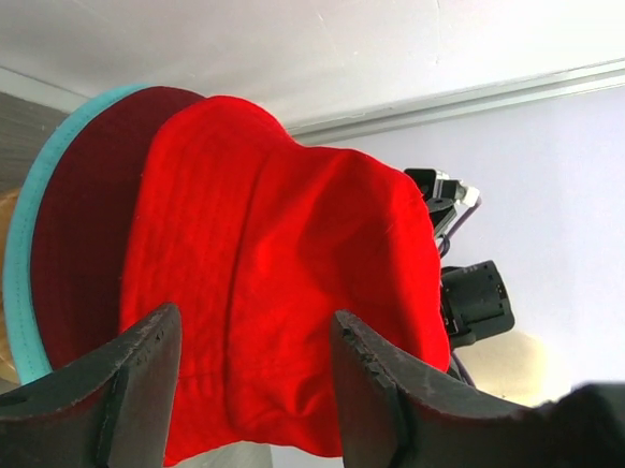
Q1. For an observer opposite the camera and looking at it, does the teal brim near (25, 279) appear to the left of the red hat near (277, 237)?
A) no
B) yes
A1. A) no

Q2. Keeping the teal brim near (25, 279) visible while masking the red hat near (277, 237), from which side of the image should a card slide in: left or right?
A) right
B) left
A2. A) right

